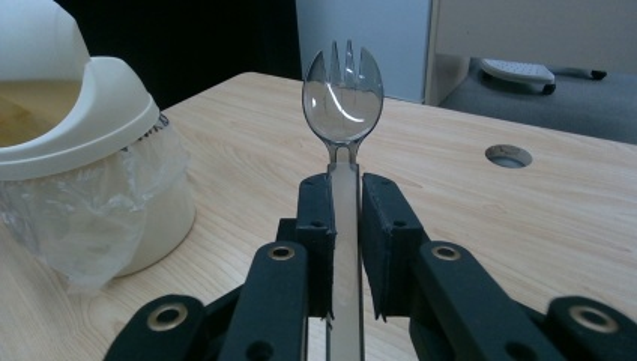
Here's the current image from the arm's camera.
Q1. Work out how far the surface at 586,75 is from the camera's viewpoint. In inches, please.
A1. Around 70.1 inches

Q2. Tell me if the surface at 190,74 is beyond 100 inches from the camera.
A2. Nope

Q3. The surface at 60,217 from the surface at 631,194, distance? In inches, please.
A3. Around 19.6 inches

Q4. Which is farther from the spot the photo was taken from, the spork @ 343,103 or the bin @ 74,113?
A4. The bin

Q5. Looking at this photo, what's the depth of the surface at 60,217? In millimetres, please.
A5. Around 241 millimetres

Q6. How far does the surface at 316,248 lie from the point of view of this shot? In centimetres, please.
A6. Around 7.6 centimetres

